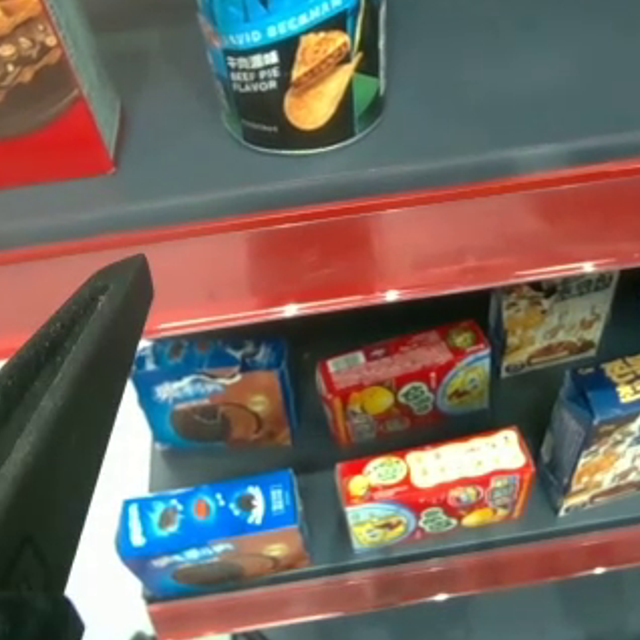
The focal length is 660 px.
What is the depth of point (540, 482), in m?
0.58
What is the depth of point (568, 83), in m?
0.26
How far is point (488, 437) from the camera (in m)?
0.53
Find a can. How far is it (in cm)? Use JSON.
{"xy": [288, 3], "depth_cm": 20.5}
